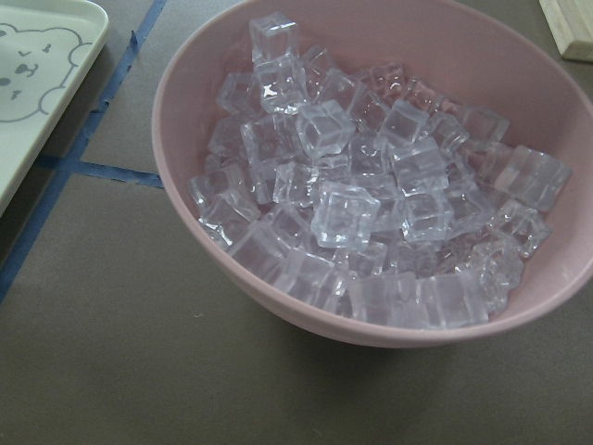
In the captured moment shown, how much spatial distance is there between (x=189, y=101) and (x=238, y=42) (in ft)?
0.155

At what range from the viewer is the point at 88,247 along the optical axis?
0.820ft

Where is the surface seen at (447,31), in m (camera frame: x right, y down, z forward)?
(0.087, -0.111, 0.248)

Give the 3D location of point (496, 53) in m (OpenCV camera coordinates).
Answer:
(0.111, -0.096, 0.240)

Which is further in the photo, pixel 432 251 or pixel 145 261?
pixel 145 261

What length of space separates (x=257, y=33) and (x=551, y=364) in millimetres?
240

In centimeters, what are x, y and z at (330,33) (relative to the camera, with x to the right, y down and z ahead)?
(2.0, -11.2, 25.2)

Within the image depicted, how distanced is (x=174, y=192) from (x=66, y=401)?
0.420 ft

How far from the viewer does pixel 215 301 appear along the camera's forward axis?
0.786ft

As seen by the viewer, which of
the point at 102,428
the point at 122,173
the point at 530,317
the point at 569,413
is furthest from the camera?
the point at 122,173

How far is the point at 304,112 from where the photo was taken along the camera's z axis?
22.8cm

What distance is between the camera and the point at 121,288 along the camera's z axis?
0.239 meters

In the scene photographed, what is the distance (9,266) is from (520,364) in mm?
288

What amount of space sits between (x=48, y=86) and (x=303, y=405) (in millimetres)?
280

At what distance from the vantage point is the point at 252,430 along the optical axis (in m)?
0.208

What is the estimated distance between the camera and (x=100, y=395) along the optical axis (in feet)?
0.691

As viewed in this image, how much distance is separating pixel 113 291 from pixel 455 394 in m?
0.191

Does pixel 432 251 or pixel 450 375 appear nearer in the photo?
pixel 432 251

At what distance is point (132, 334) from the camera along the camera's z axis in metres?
0.227

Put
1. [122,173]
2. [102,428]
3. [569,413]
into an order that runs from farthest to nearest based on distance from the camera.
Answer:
[122,173] > [569,413] > [102,428]

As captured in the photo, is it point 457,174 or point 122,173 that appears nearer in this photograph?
point 457,174

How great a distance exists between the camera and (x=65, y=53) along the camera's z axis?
0.329 m

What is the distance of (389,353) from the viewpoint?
233 mm
